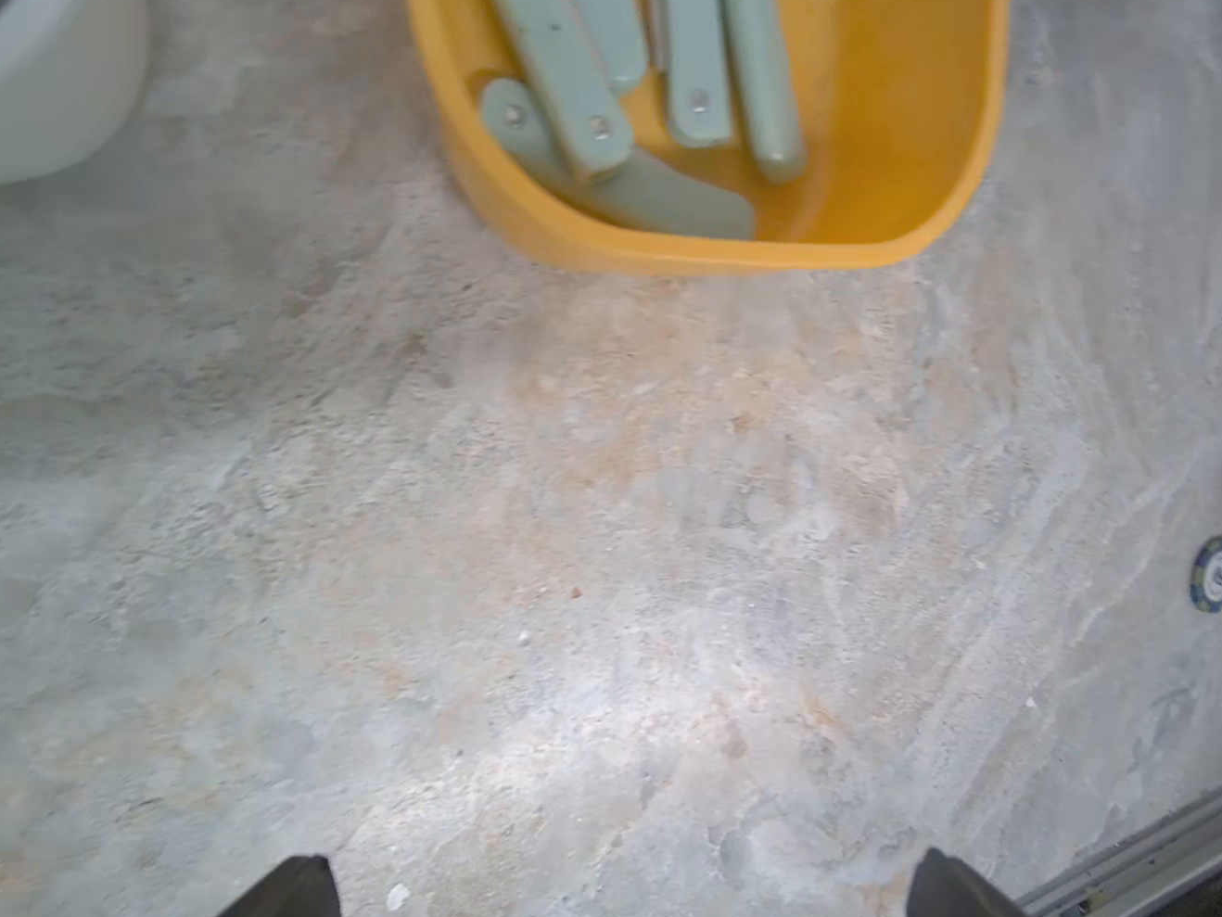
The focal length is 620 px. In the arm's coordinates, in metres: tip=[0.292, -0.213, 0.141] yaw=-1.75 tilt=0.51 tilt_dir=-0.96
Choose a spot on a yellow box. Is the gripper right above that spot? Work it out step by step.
Yellow box: at (894, 14)
Spot straight below the gripper: (493, 637)
Error right in the picture ≈ 0.129 m
Error up in the picture ≈ 0.191 m
Picture right, in the arm's axes = (cos(yaw), sin(yaw)) = (cos(-1.75), sin(-1.75)) = (-0.178, -0.984)
Picture up, in the arm's axes = (-sin(yaw), cos(yaw)) = (0.984, -0.178)
Move = error right * picture right + error up * picture up = 0.129 * (-0.178, -0.984) + 0.191 * (0.984, -0.178) = (0.165, -0.161) m
New position = tip + move = (0.292, -0.213) + (0.165, -0.161) = (0.457, -0.374) m
Length of the move = sqrt(0.165^2 + (-0.161)^2) = 0.231 m
Lined up (within 0.02 m)? 0.231 >= 0.02, so no
